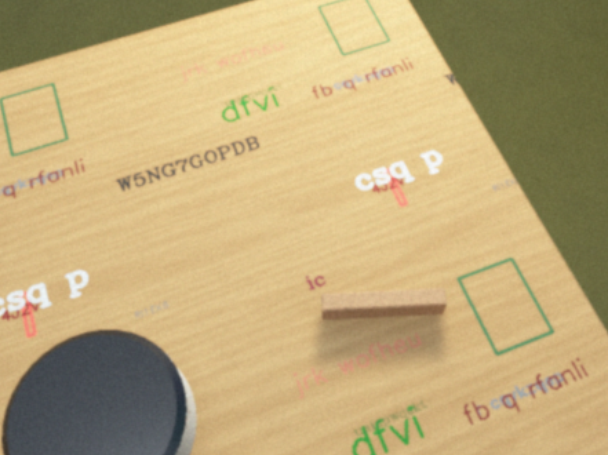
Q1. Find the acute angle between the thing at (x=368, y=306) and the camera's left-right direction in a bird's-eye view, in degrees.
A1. 2

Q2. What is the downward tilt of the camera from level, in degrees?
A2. 63

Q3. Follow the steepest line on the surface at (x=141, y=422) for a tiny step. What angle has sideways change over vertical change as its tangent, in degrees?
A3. 90

